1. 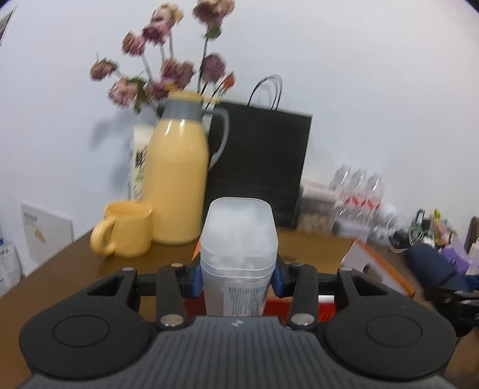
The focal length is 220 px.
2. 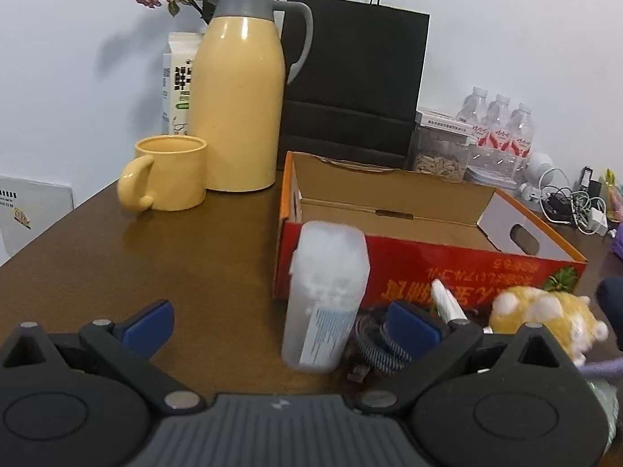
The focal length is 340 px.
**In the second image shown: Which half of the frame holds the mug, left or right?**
Left.

